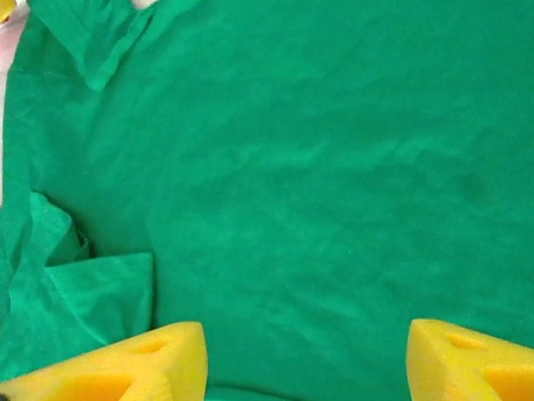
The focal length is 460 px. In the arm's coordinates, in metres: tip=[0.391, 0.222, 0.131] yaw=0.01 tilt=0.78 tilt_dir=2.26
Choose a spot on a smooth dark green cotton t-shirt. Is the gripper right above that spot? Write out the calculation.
Smooth dark green cotton t-shirt: pixel (373, 149)
Where the gripper would land: (448, 284)
Gap right in the picture ~ -0.030 m
Gap up in the picture ~ 0.059 m
Picture right, in the arm's axes = (cos(yaw), sin(yaw)) = (cos(0.01), sin(0.01)) = (1.000, 0.010)
Picture up, in the arm's axes = (-sin(yaw), cos(yaw)) = (-0.010, 1.000)
Move = gap right * picture right + gap up * picture up = -0.030 * (1.000, 0.010) + 0.059 * (-0.010, 1.000) = (-0.031, 0.059) m
Goal = tip + move = (0.391, 0.222) + (-0.031, 0.059) = (0.360, 0.281) m
Length of the move = sqrt((-0.031)**2 + 0.059**2) = 0.067 m
Lined up (within 0.02 m)? 0.067 >= 0.02, so no
